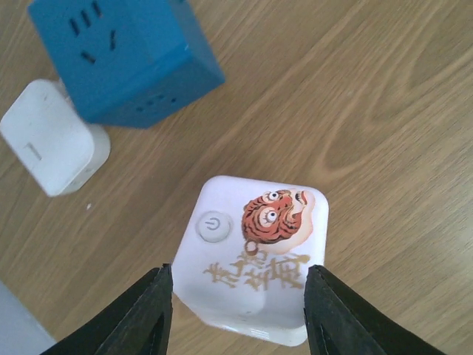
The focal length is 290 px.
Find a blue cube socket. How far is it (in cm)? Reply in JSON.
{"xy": [134, 61], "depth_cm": 11.7}
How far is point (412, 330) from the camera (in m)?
0.162
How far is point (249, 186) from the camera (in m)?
0.134
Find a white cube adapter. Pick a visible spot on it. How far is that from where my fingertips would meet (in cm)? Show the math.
Where the fingertips would meet: at (237, 284), depth ≈ 9.5 cm
White cube adapter: at (61, 149), depth ≈ 18.0 cm
Forward = object depth - fingertip depth = 18.0 - 9.5 = 8.5 cm
Right of the fingertips ≈ -10.9 cm
Down from the fingertips ≈ -5.3 cm
Straight-line distance = sqrt(forward^2 + right^2 + down^2) = sqrt(8.5^2 + (-10.9)^2 + (-5.3)^2) = 14.8 cm
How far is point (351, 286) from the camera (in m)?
0.167
